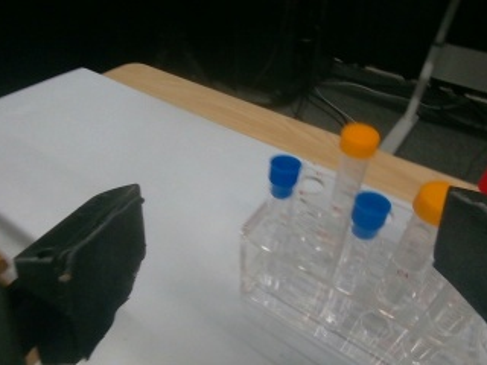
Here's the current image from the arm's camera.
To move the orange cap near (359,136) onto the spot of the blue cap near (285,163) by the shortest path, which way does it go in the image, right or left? left
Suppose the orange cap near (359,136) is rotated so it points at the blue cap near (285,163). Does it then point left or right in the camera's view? left
